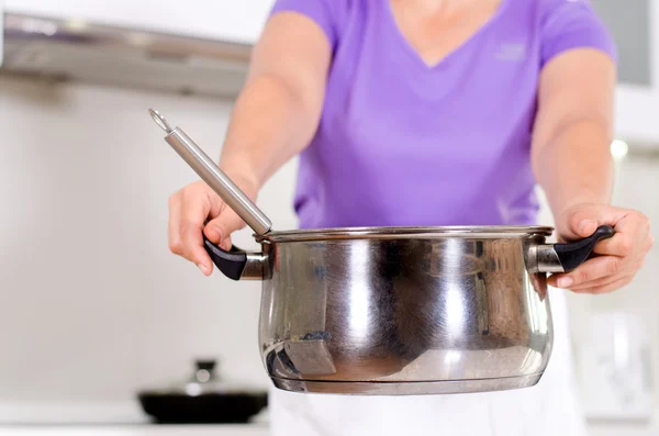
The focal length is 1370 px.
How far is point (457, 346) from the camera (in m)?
1.109
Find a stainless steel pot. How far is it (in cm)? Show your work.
Position in the image: (395, 301)
Opposite edges: (214, 261), (550, 327)
Apparent span = sqrt((550 - 214)**2 + (327 - 261)**2) = 342 px
Actual span ~ 28.0 cm
Depth = focal length * actual span / apparent span = 1370 * 28.0 / 342 = 112.2 cm
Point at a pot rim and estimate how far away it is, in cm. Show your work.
Position in the image: (404, 232)
Opposite edges: (255, 236), (551, 230)
Apparent span = sqrt((551 - 255)**2 + (236 - 230)**2) = 296 px
Actual span ~ 24.0 cm
Depth = focal length * actual span / apparent span = 1370 * 24.0 / 296 = 111.1 cm
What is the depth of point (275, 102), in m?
1.479
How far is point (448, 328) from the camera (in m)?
1.109
